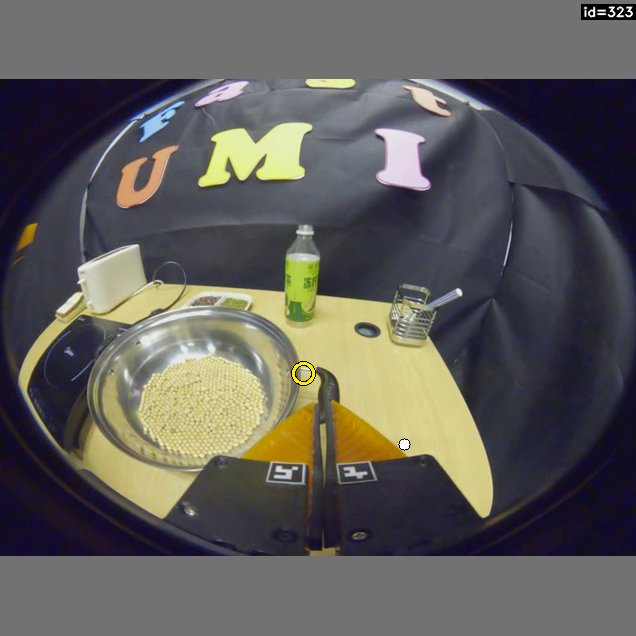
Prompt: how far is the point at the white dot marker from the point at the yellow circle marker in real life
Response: About 18.5 cm.

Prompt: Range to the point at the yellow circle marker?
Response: About 30.9 cm.

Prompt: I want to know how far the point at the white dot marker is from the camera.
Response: About 19.8 cm.

